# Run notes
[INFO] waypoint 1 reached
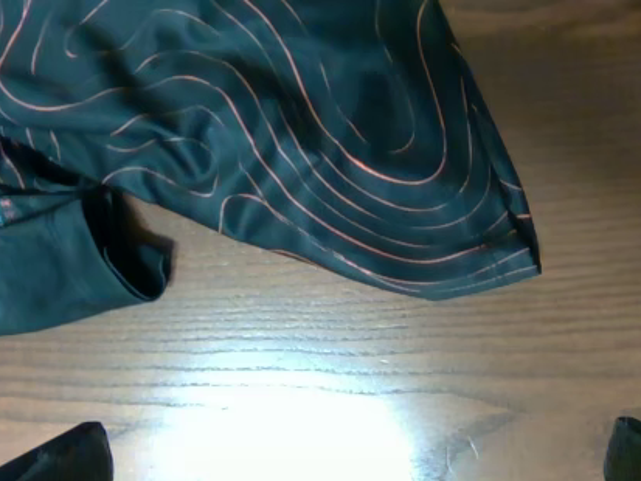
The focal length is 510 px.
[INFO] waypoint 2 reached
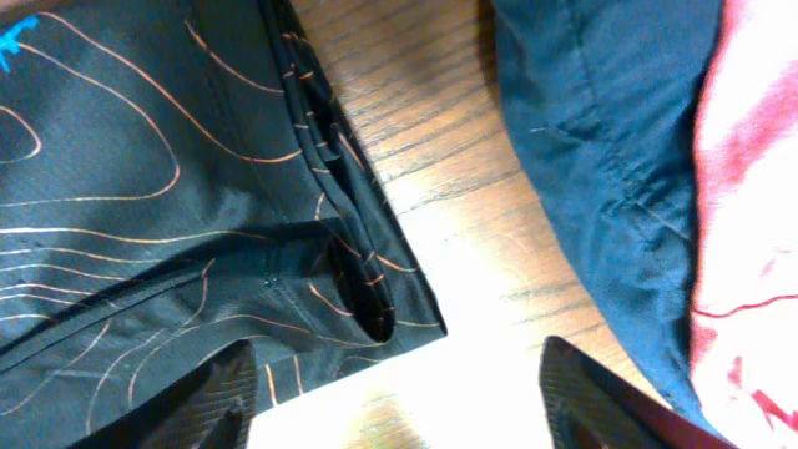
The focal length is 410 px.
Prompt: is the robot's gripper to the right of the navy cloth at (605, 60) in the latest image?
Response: No

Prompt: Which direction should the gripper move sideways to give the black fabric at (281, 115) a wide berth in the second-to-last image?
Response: Right

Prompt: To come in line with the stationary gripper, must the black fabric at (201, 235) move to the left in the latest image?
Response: No

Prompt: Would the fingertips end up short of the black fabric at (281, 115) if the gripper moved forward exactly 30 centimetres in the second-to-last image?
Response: No

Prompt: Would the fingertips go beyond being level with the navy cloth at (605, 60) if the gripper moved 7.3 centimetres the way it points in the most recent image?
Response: Yes

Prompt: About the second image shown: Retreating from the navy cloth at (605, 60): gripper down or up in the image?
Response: Down

